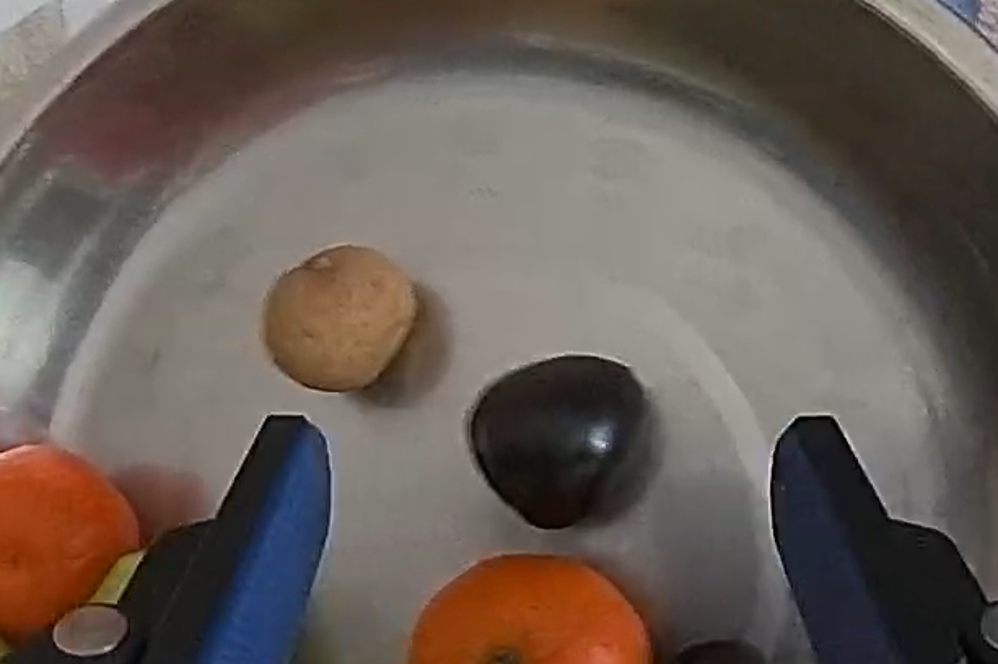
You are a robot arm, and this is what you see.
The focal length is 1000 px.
Tell me which way the small brown fruit at 344,310 should move sideways to be centred in the frame.
Options: right | left
right
Compared with the small brown fruit at 344,310, which side is the steel bowl at 632,117 on in the image, left or right?
Options: left | right
right
Is the width of the small brown fruit at 344,310 greater than 0.06 metres?
Options: No | Yes
No
Looking at the picture, is the small brown fruit at 344,310 down or up from the steel bowl at 632,117? Just say which.
Options: down | up
down
